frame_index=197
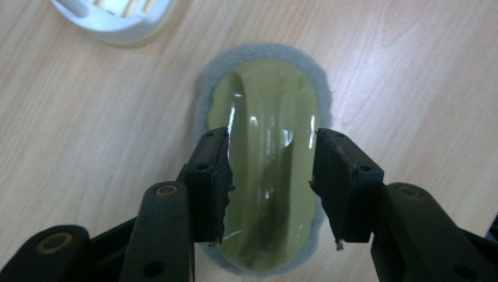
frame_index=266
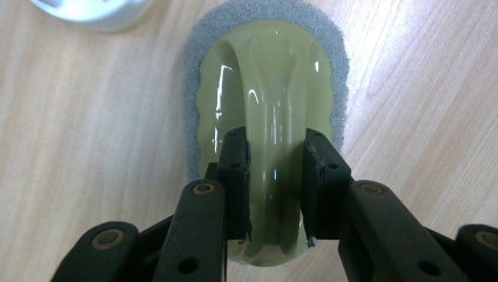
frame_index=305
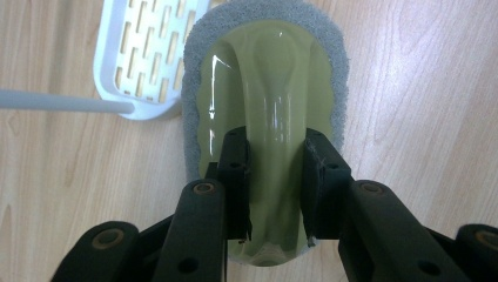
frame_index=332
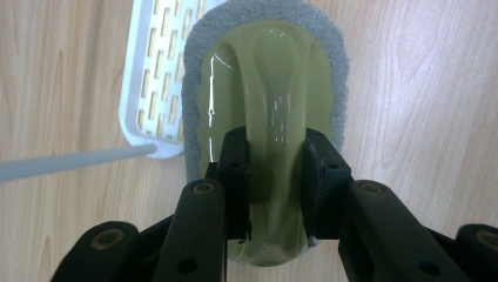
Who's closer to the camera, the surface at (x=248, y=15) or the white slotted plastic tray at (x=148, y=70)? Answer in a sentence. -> The nearer to the camera, of the surface at (x=248, y=15) and the white slotted plastic tray at (x=148, y=70), is the surface at (x=248, y=15).
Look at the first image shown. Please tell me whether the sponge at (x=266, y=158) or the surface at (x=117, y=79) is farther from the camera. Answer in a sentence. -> Of the sponge at (x=266, y=158) and the surface at (x=117, y=79), the one with the larger depth is the surface at (x=117, y=79).
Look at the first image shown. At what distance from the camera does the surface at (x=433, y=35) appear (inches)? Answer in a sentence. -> From the lens, the surface at (x=433, y=35) is about 6.6 inches away.
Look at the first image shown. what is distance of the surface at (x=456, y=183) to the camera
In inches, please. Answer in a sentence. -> Relative to the camera, the surface at (x=456, y=183) sits at a depth of 6.8 inches.
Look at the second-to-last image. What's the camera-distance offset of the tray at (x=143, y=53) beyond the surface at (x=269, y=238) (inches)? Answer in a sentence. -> The extra depth of the tray at (x=143, y=53) over the surface at (x=269, y=238) is 3.2 inches.
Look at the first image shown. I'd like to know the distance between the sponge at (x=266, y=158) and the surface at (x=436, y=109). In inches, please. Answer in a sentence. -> The segment joining the sponge at (x=266, y=158) and the surface at (x=436, y=109) has a length of 5.0 inches.
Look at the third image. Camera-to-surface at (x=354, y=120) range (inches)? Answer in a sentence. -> In camera coordinates, the surface at (x=354, y=120) has a depth of 6.8 inches.
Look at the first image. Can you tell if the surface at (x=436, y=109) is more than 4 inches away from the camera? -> Yep
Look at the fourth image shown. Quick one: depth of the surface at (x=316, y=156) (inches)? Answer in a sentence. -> Looking through the camera, the surface at (x=316, y=156) is about 3.3 inches away.
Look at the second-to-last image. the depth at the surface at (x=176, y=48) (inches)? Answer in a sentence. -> Relative to the camera, the surface at (x=176, y=48) sits at a depth of 6.8 inches.
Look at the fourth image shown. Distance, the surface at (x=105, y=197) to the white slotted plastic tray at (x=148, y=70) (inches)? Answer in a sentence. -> In the real scene, the surface at (x=105, y=197) and the white slotted plastic tray at (x=148, y=70) are separated by 4.8 inches, point to point.
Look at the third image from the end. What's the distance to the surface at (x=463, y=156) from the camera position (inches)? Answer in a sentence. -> The surface at (x=463, y=156) appears at a camera distance of 6.1 inches.
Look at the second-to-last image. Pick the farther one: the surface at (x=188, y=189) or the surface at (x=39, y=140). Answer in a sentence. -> Ranking the surface at (x=188, y=189) and the surface at (x=39, y=140) by depth, the farther comes out as the surface at (x=39, y=140).
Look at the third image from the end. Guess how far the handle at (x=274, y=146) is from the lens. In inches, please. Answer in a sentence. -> The handle at (x=274, y=146) appears at a camera distance of 3.7 inches.
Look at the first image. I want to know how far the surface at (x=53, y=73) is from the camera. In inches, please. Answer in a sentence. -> The distance between the lens and the surface at (x=53, y=73) is 6.4 inches.
